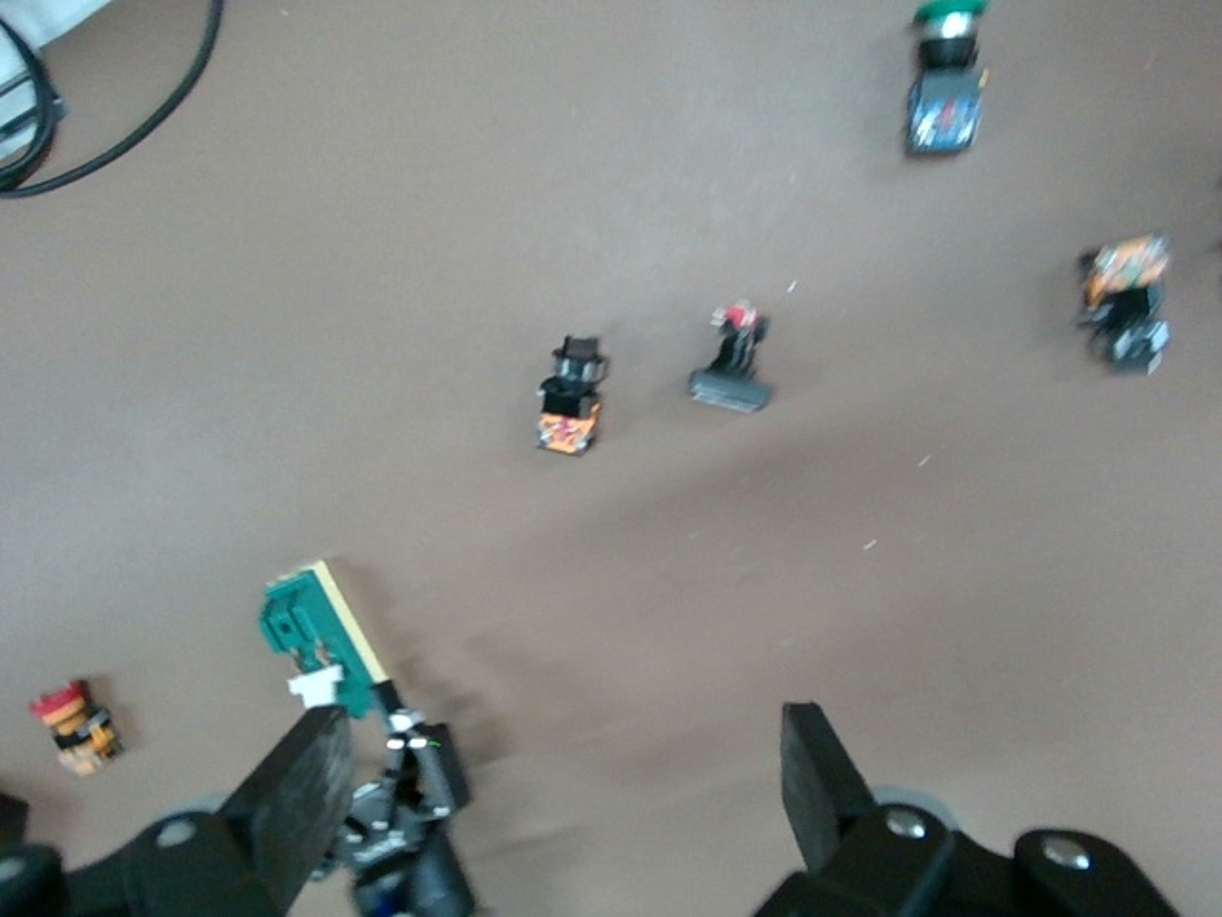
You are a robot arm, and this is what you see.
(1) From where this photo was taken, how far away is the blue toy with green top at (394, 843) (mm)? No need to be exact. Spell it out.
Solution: Five hundred twenty-three millimetres.
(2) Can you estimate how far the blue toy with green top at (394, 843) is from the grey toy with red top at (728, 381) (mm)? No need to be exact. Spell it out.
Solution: Four hundred millimetres.
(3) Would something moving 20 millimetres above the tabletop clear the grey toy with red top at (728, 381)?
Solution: No.
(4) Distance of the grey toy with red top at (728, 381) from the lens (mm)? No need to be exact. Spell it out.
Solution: Four hundred sixty-eight millimetres.
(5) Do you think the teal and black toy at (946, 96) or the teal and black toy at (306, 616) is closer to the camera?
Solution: The teal and black toy at (946, 96).
